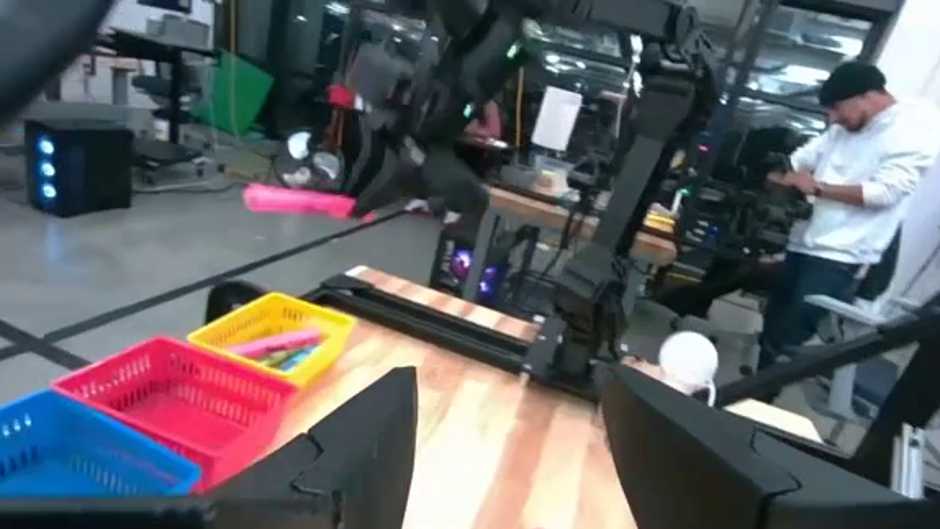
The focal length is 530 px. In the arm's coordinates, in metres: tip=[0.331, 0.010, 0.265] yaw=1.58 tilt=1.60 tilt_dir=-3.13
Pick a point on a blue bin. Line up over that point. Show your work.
Blue bin: pixel (43, 449)
Spot straight below the gripper: below the picture
Gap right in the picture ≈ -0.286 m
Gap up in the picture ≈ 0.239 m
Picture right, in the arm's axes = (cos(yaw), sin(yaw)) = (cos(1.58), sin(1.58)) = (-0.009, 1.000)
Picture up, in the arm's axes = (-sin(yaw), cos(yaw)) = (-1.000, -0.009)
Move = gap right · picture right + gap up · picture up = -0.286 · (-0.009, 1.000) + 0.239 · (-1.000, -0.009) = (-0.236, -0.288) m
Goal = tip + move = (0.331, 0.010) + (-0.236, -0.288) = (0.095, -0.278) m
Length of the move = √((-0.236)² + (-0.288)²) = 0.372 m
Lined up already (within 0.02 m)? 0.372 ≥ 0.02, so no
